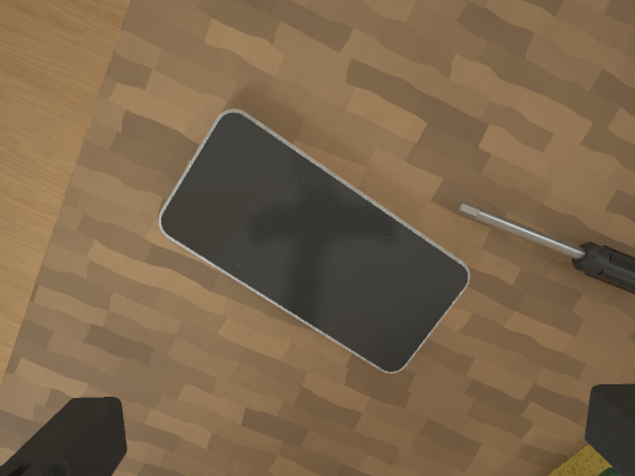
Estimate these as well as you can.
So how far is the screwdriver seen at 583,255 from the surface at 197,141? 0.213 metres.
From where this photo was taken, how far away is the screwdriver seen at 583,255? 0.197 metres.
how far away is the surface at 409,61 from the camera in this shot 0.189 metres.
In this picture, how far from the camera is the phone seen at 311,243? 0.197 metres.
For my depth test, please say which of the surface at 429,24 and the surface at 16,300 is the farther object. The surface at 16,300.
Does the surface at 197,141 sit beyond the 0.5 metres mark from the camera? Nope.
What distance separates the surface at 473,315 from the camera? 0.215 metres.
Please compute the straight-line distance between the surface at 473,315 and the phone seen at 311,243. 0.104 metres.
